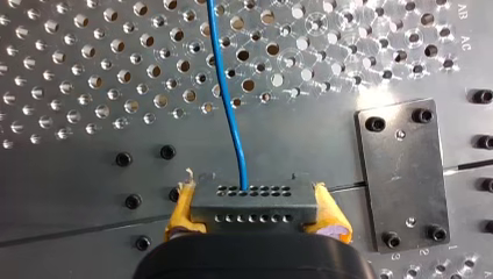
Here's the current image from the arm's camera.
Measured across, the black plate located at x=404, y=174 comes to 5.1 cm.
